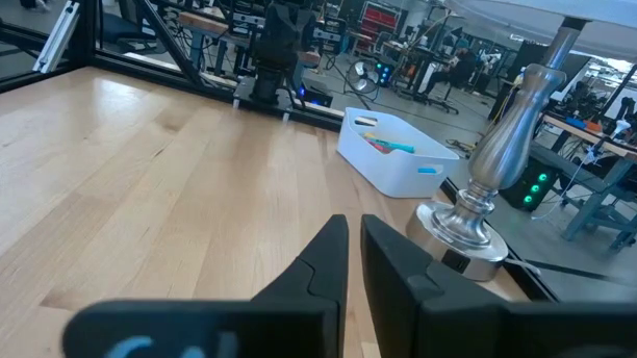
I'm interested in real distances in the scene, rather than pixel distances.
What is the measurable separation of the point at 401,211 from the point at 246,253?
0.788 ft

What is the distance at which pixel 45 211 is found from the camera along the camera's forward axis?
0.921 feet

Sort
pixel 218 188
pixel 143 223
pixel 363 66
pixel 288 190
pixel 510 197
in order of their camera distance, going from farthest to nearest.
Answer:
pixel 363 66 > pixel 510 197 > pixel 288 190 > pixel 218 188 > pixel 143 223

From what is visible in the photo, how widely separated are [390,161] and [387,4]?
3.90 m

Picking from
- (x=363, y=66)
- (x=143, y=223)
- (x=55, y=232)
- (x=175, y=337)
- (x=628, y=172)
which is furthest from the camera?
(x=363, y=66)

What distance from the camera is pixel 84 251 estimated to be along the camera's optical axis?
26.1cm

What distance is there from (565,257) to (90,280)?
291.1 centimetres

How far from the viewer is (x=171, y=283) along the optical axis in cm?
26.2

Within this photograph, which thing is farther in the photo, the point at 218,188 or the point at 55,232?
the point at 218,188

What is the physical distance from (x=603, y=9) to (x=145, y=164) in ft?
1.42

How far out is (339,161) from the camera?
54.7cm

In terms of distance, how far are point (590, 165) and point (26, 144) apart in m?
3.39

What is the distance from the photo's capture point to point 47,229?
0.27m

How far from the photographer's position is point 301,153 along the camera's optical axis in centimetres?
52.6

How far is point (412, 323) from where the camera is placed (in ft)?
0.20

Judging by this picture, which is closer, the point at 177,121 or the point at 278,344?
the point at 278,344

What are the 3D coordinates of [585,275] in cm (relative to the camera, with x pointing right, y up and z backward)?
(177.9, -64.1, -226.2)

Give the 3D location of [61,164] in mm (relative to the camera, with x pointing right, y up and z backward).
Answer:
(-257, 14, -336)

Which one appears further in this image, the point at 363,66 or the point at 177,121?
the point at 363,66

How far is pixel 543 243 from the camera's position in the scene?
2.48 meters

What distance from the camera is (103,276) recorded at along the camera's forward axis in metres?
0.25

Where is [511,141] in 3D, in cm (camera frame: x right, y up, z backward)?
(21.7, 4.3, -38.2)

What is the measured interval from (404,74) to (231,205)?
4104 mm
